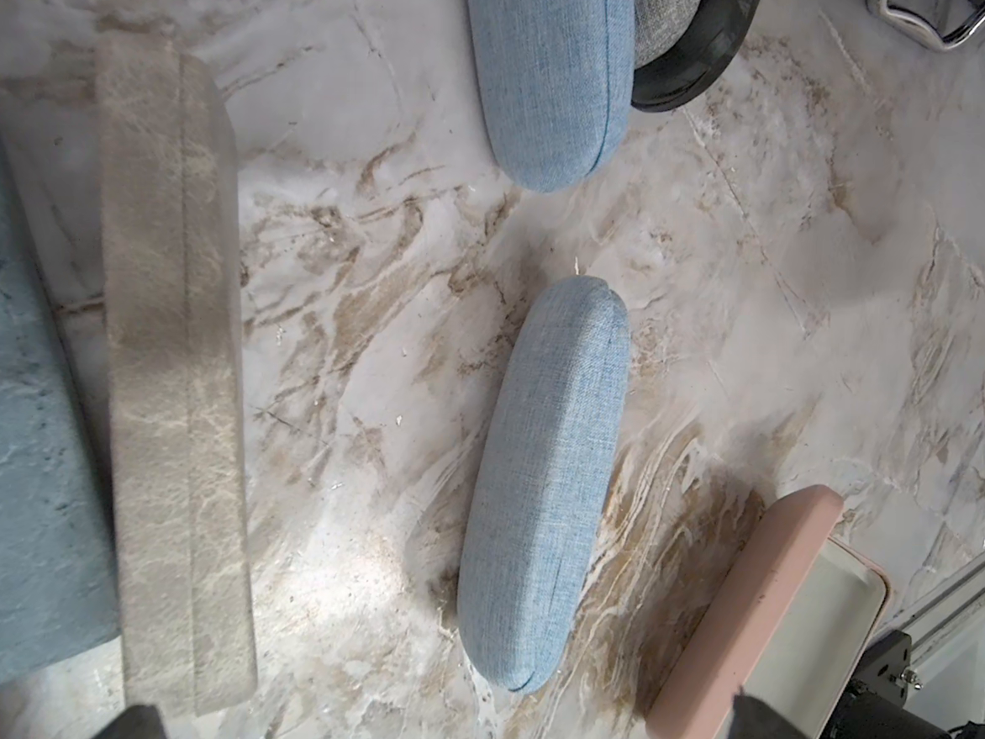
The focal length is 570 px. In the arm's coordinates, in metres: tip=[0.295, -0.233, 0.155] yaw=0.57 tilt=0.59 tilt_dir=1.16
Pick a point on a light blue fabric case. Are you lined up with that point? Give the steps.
Light blue fabric case: at (542, 478)
Spot straight below the gripper: (266, 497)
Error right in the image ≈ 0.090 m
Error up in the image ≈ 0.007 m
Image right, in the arm's axes = (cos(yaw), sin(yaw)) = (cos(0.57), sin(0.57)) = (0.842, 0.540)
Image up, in the arm's axes = (-sin(yaw), cos(yaw)) = (-0.540, 0.842)
Move = error right × image right + error up × image up = 0.090 × (0.842, 0.540) + 0.007 × (-0.540, 0.842) = (0.072, 0.054) m
Goal = tip + move = (0.295, -0.233) + (0.072, 0.054) = (0.367, -0.179) m
Length of the move = √(0.072² + 0.054²) = 0.090 m
Lined up (within 0.02 m)? 0.090 ≥ 0.02, so no
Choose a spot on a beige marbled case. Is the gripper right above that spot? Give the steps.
Beige marbled case: at (176, 375)
Spot straight below the gripper: (266, 497)
Error right in the image ≈ -0.032 m
Error up in the image ≈ 0.052 m
Image right, in the arm's axes = (cos(yaw), sin(yaw)) = (cos(0.57), sin(0.57)) = (0.842, 0.540)
Image up, in the arm's axes = (-sin(yaw), cos(yaw)) = (-0.540, 0.842)
Move = error right × image right + error up × image up = -0.032 × (0.842, 0.540) + 0.052 × (-0.540, 0.842) = (-0.055, 0.027) m
Goal = tip + move = (0.295, -0.233) + (-0.055, 0.027) = (0.240, -0.206) m
Length of the move = √((-0.055)² + 0.027²) = 0.061 m
Lined up (within 0.02 m)? 0.061 ≥ 0.02, so no
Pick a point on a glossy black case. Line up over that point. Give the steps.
Glossy black case: at (721, 15)
Spot straight below the gripper: (266, 497)
Error right in the image ≈ 0.159 m
Error up in the image ≈ 0.167 m
Image right, in the arm's axes = (cos(yaw), sin(yaw)) = (cos(0.57), sin(0.57)) = (0.842, 0.540)
Image up, in the arm's axes = (-sin(yaw), cos(yaw)) = (-0.540, 0.842)
Move = error right × image right + error up × image up = 0.159 × (0.842, 0.540) + 0.167 × (-0.540, 0.842) = (0.044, 0.226) m
Goal = tip + move = (0.295, -0.233) + (0.044, 0.226) = (0.339, -0.007) m
Length of the move = √(0.044² + 0.226²) = 0.230 m
Lined up to begin with (within 0.02 m)? 0.230 ≥ 0.02, so no
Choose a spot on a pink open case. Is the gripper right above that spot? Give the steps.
Pink open case: at (756, 610)
Spot straight below the gripper: (266, 497)
Error right in the image ≈ 0.231 m
Error up in the image ≈ -0.078 m
Image right, in the arm's axes = (cos(yaw), sin(yaw)) = (cos(0.57), sin(0.57)) = (0.842, 0.540)
Image up, in the arm's axes = (-sin(yaw), cos(yaw)) = (-0.540, 0.842)
Move = error right × image right + error up × image up = 0.231 × (0.842, 0.540) + (-0.078) × (-0.540, 0.842) = (0.237, 0.059) m
Goal = tip + move = (0.295, -0.233) + (0.237, 0.059) = (0.532, -0.174) m
Length of the move = √(0.237² + 0.059²) = 0.244 m
Lined up (within 0.02 m)? 0.244 ≥ 0.02, so no
